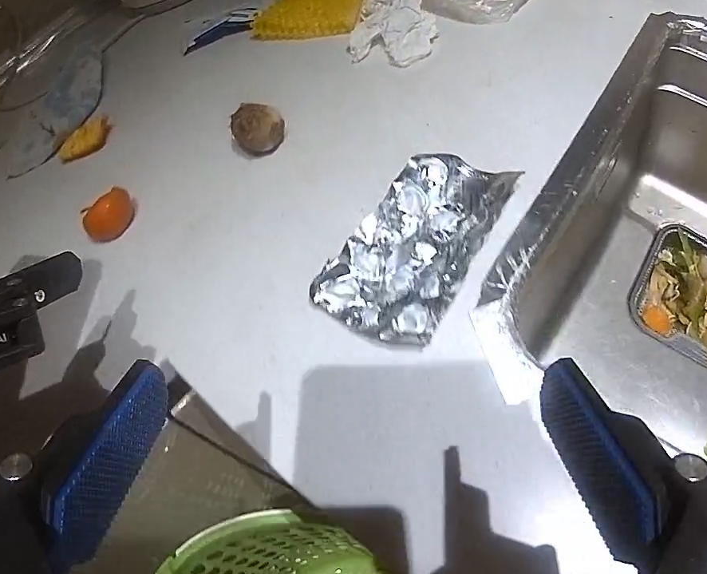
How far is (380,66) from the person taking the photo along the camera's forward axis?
1.150 feet

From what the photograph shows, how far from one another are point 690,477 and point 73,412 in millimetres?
275

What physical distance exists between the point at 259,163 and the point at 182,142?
78mm

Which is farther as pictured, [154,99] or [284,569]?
[284,569]

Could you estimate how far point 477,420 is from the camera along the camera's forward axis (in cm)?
20.2

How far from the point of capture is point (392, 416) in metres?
0.210

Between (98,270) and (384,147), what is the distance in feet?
0.660

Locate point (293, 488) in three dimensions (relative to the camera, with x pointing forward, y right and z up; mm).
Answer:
(203, -26, -89)

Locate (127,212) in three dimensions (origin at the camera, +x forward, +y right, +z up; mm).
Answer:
(299, -150, 46)

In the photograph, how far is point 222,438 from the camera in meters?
0.219

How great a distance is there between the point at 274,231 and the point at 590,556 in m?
0.232

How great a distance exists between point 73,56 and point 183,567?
51.2 centimetres

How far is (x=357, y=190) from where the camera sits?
11.18 inches

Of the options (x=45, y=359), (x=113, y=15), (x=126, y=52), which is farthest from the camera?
(x=113, y=15)

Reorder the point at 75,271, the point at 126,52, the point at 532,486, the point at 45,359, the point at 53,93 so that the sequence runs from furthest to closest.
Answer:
the point at 126,52, the point at 53,93, the point at 45,359, the point at 75,271, the point at 532,486

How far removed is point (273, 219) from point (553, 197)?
161 mm

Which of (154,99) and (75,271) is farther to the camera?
(154,99)

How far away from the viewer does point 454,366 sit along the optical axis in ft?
0.712

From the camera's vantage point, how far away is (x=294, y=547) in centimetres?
42.6

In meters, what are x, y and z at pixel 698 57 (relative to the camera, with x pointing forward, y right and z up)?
(0.345, 0.331, 0.206)

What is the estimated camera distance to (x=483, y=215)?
253 millimetres

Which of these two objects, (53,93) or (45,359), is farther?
(53,93)

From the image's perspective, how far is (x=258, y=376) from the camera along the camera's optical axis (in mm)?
232
